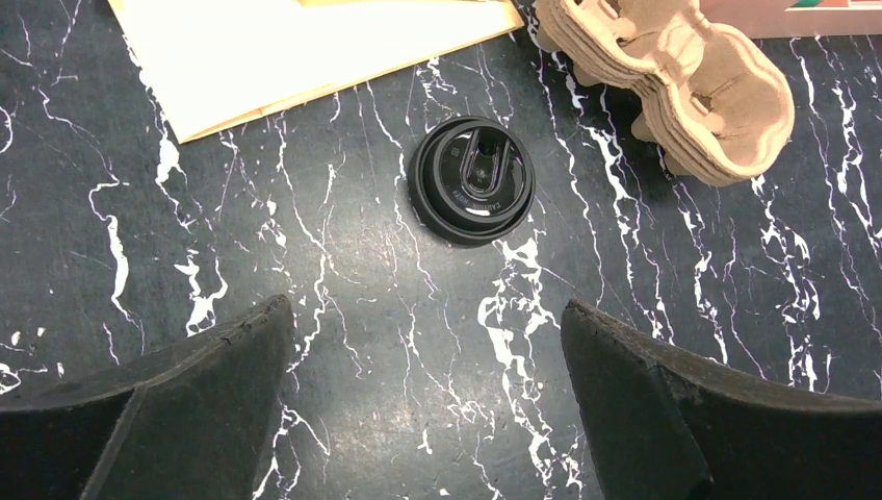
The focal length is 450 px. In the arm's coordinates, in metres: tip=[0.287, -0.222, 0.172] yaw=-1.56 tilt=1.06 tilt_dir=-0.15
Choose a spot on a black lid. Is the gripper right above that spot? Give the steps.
Black lid: at (469, 176)
Spot straight below the gripper: (364, 318)
Offset right in the image ≈ 0.063 m
Offset up in the image ≈ 0.093 m
Image right, in the arm's axes = (cos(yaw), sin(yaw)) = (cos(-1.56), sin(-1.56)) = (0.011, -1.000)
Image up, in the arm's axes = (-sin(yaw), cos(yaw)) = (1.000, 0.011)
Move = offset right × image right + offset up × image up = 0.063 × (0.011, -1.000) + 0.093 × (1.000, 0.011) = (0.094, -0.062) m
New position = tip + move = (0.287, -0.222) + (0.094, -0.062) = (0.381, -0.284) m
Distance to move = √(0.094² + (-0.062)²) = 0.113 m
Lined up (within 0.02 m)? 0.113 ≥ 0.02, so no
